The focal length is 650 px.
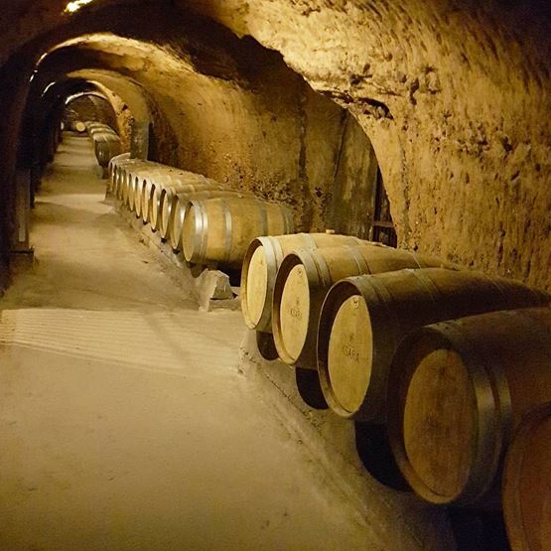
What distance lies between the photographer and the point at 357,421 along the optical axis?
9.84ft

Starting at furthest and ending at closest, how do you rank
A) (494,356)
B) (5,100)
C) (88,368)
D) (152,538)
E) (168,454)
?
(5,100) → (88,368) → (168,454) → (152,538) → (494,356)

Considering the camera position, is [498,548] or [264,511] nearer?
[498,548]

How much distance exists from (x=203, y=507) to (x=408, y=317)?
4.35ft

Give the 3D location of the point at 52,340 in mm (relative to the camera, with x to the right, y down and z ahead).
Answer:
(-1825, 527, 5320)

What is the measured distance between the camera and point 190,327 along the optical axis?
19.6ft

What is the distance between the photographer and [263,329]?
410 centimetres

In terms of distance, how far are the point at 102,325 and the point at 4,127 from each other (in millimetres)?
2025

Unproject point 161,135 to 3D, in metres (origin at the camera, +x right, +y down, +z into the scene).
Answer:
(-2.30, -2.82, 13.06)

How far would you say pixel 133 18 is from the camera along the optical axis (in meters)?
7.06

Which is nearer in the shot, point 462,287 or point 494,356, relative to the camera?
point 494,356

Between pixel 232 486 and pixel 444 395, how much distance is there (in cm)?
144

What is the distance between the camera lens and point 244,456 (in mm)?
3589

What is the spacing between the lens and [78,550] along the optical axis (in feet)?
8.87

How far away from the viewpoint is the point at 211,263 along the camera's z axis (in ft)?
21.3

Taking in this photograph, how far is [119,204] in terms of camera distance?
12.3 m

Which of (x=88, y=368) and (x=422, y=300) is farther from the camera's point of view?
(x=88, y=368)

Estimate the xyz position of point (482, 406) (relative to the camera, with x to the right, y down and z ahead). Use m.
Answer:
(0.65, 0.41, 2.04)

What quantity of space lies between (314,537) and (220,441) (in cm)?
101

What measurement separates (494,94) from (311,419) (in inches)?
81.3

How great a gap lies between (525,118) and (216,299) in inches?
148

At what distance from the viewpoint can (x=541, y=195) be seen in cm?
332

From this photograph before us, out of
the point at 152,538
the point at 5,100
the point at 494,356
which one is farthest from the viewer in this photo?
the point at 5,100
